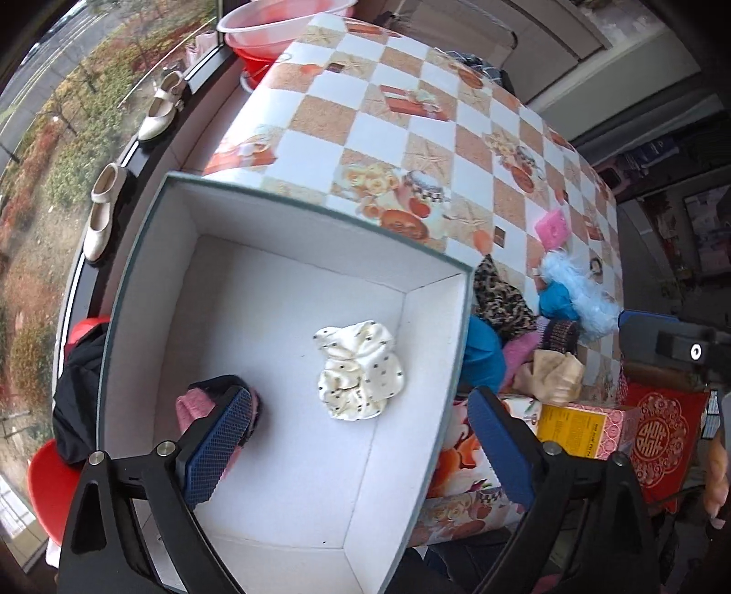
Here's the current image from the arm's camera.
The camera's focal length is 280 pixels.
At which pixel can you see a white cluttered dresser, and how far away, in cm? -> I don't see the white cluttered dresser anywhere in the frame.
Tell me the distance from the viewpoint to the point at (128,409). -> 13.2 cm
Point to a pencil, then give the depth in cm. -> There isn't a pencil in this view.
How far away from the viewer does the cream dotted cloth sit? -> 20.8 cm
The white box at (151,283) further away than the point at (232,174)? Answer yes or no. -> No
